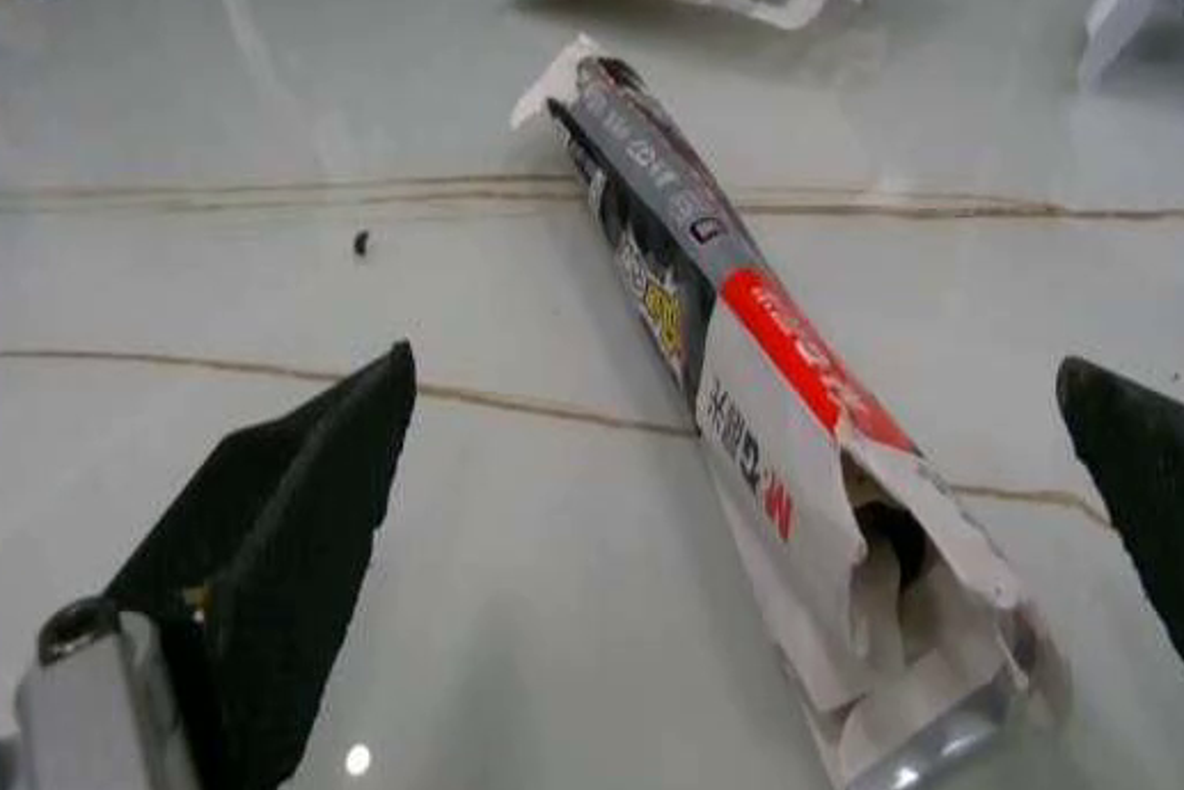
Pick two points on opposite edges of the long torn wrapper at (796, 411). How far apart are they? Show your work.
Real size ~ 15.7 cm
Edges: (631, 68), (961, 753)
Size in pixels = sqrt((961 - 631)**2 + (753 - 68)**2) = 760 px
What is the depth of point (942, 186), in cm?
20.5
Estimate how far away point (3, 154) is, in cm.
29.3
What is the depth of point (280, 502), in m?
0.079
